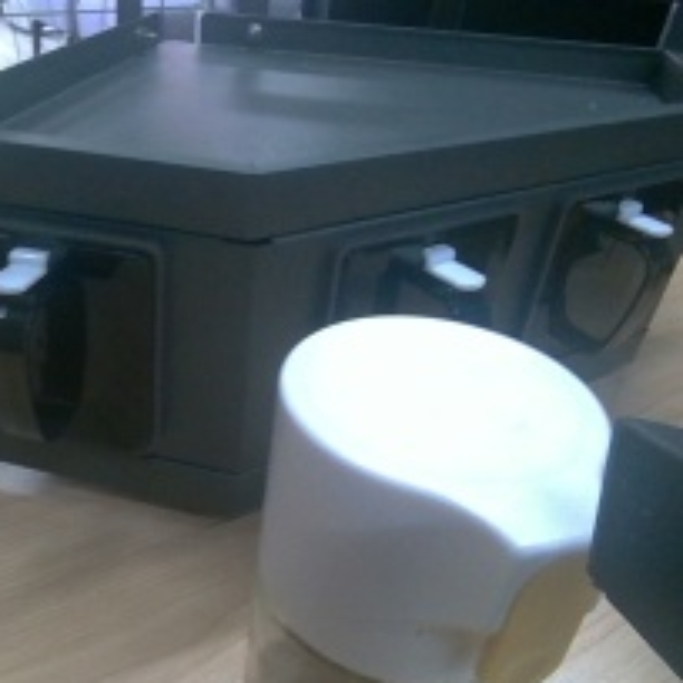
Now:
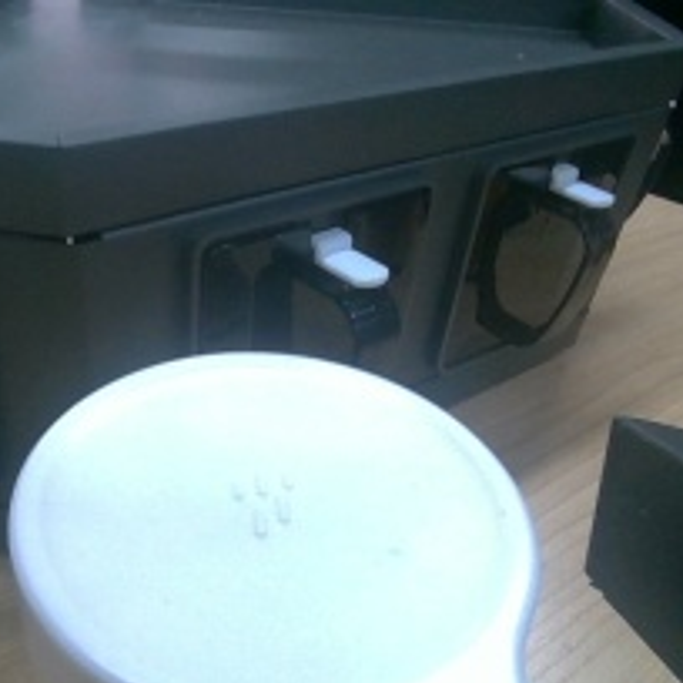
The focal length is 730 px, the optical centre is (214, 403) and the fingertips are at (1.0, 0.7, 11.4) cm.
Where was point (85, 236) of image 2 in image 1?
[261, 240]
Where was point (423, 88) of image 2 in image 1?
[515, 135]
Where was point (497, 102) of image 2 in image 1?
[574, 146]
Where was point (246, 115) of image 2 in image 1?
[386, 153]
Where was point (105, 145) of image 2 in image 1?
[282, 173]
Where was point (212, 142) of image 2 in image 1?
[356, 173]
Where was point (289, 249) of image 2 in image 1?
[403, 260]
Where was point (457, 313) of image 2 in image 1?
[533, 324]
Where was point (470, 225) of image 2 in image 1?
[548, 248]
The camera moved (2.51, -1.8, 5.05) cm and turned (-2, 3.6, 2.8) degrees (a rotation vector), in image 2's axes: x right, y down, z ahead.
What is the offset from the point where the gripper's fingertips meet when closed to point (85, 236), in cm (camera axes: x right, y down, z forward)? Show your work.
In image 1: (261, 240)
Lens distortion: small
Corrected for the turn = (261, 240) rotated by (2, -3.6, -2.8) degrees = (207, 212)
Parallax in x = 207 - 85 = 122 px
Pixels from centre = 207 - 214 = -7 px
Depth = (focal length · move right - pixels from centre · move ahead) / parallax = (730 · 2.51 - (-7) · 5.05) / 122 = (1832.3 - (-35.35)) / 122 = 1867.65 / 122 = 15.3 cm
Right of the camera = (x - centre x) · depth / focal length = (85 - 214) · 15.3 / 730 = -2.7 cm
Down from the camera = (y - centre y) · depth / focal length = (236 - 403) · 15.3 / 730 = -3.5 cm
From the fingertips = (right, down, depth) - fingertips = (-2.7, -3.5, 15.3) - (1.0, 0.7, 11.4) = (-3.7, -4.2, 3.9) cm
Would the fingertips close on that exact spot? no
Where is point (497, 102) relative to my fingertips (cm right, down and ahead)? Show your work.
In image 1: (574, 146)
Lens distortion: small, but there's too little parallax to triangulate reliably
Depth ≈ 20.6 cm
Right of the camera ≈ 8.1 cm
Down from the camera ≈ -8.6 cm
From the fingertips = (right, down, depth) - fingertips = (8.1, -8.6, 20.6) - (1.0, 0.7, 11.4) = (7.1, -9.3, 9.2) cm
Would the fingertips close on that exact spot? no
